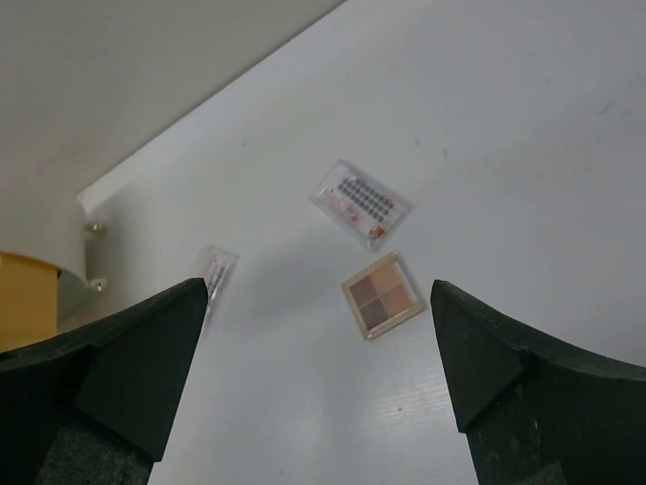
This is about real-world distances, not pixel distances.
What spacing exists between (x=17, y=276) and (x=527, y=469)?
2.050 ft

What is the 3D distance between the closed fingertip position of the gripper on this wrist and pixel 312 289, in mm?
315

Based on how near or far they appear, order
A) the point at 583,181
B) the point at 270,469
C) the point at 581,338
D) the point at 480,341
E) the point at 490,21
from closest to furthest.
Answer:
the point at 480,341, the point at 581,338, the point at 583,181, the point at 270,469, the point at 490,21

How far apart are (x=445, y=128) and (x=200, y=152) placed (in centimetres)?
41.3

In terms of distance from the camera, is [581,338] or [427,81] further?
[427,81]

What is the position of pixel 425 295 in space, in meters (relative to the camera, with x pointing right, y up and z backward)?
(0.092, -0.055, -0.392)

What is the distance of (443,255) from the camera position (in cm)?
39.6

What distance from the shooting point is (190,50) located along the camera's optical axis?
60.6 cm

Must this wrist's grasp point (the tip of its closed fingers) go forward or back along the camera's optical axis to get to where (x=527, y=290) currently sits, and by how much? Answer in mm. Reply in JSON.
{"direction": "forward", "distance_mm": 199}

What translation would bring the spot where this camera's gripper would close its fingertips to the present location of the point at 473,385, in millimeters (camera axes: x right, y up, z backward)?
(44, -20, 43)

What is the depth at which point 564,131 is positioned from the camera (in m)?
0.38

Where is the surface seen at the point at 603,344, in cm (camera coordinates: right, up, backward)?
(21.4, -8.2, -30.9)

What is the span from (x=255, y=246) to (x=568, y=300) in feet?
1.19

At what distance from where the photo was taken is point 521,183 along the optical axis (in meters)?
0.38

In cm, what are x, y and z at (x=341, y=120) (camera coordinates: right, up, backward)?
(1.3, 15.7, -52.5)

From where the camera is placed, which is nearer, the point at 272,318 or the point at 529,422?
the point at 529,422

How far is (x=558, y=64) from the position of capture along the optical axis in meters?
0.40

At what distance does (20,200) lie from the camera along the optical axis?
22.55 inches

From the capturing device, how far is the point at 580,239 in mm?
341

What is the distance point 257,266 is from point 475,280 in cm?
27.1

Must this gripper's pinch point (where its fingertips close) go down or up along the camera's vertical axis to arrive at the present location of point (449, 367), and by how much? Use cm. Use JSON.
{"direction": "down", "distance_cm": 2.2}

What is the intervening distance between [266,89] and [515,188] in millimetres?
418

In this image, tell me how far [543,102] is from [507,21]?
124 mm

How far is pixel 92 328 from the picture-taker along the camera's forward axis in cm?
9.4

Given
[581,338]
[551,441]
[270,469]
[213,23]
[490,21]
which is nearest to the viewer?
[551,441]

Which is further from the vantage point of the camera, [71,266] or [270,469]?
[71,266]

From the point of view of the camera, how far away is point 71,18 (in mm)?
528
